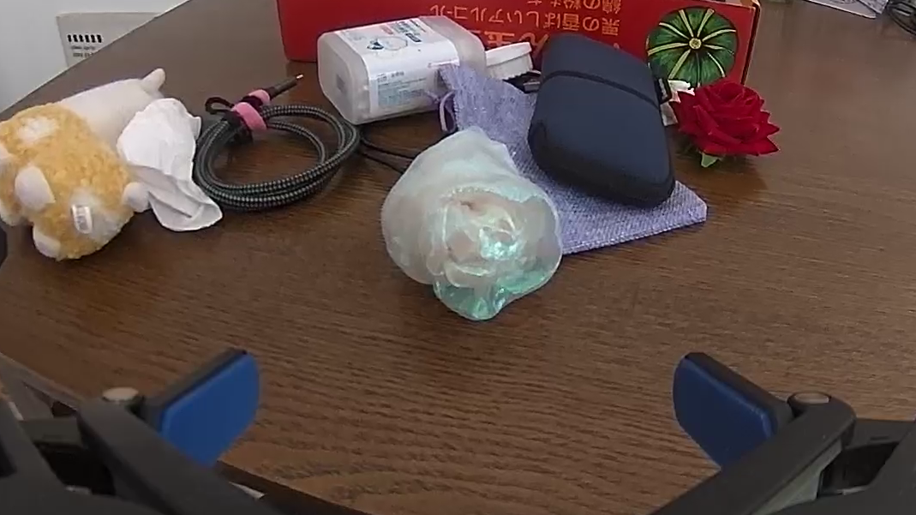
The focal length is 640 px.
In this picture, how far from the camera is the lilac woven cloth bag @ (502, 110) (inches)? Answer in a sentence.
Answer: Measured from the camera, the lilac woven cloth bag @ (502, 110) is 13.4 inches away.
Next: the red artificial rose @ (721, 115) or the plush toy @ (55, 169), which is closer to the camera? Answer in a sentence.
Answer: Comparing the red artificial rose @ (721, 115) and the plush toy @ (55, 169), the smaller distance from the camera belongs to the plush toy.
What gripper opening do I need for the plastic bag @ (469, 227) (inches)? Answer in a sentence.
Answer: A grasp on the plastic bag @ (469, 227) requires a jaw opening of about 2.5 inches.
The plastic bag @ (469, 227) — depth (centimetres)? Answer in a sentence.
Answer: Looking through the camera, the plastic bag @ (469, 227) is about 21.4 centimetres away.
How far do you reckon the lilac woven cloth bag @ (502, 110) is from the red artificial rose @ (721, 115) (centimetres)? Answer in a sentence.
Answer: distance from the lilac woven cloth bag @ (502, 110) to the red artificial rose @ (721, 115) is roughly 11.9 centimetres
